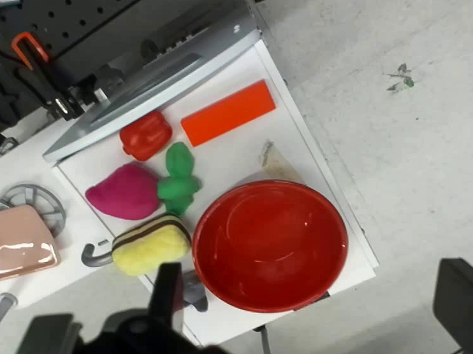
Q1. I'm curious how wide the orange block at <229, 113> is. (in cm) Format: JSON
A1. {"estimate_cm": 3.1}

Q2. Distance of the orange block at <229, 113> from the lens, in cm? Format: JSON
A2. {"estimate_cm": 45.0}

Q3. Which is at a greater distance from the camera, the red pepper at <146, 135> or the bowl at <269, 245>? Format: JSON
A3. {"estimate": "bowl"}

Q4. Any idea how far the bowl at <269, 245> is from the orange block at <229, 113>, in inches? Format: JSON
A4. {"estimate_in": 6.4}

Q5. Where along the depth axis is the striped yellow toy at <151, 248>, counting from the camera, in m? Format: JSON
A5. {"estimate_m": 0.486}

